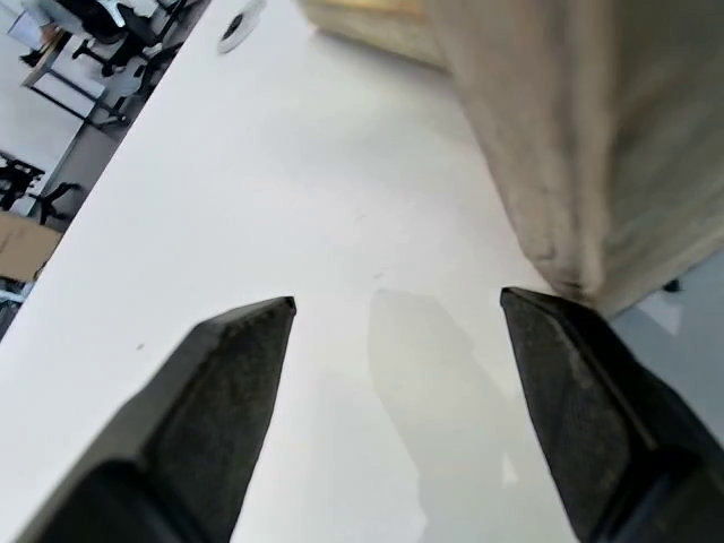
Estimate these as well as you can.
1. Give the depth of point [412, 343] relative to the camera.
11.0 cm
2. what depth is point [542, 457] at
8.2 cm
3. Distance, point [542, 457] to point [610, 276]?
4.5 cm
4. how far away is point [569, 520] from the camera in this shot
6.9 cm
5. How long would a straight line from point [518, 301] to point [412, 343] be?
4.1 cm
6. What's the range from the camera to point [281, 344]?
9.0 cm
